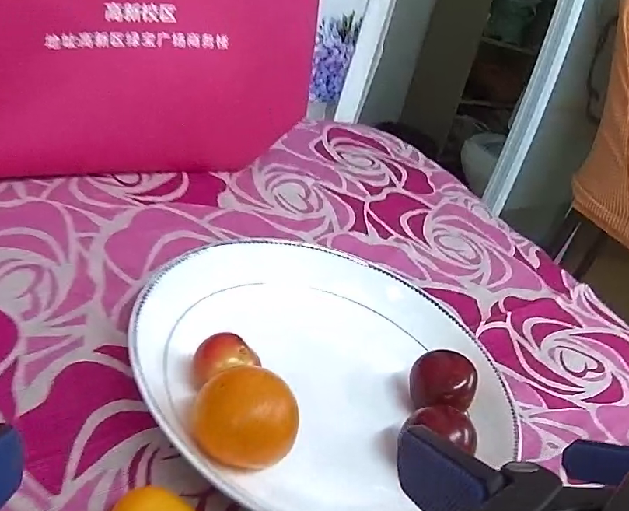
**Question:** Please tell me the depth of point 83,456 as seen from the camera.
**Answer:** ~0.212m

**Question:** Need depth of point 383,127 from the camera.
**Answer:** ~2.190m

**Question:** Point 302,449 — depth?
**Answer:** ~0.250m

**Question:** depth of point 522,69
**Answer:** ~2.187m

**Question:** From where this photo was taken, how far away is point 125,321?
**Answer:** ~0.281m

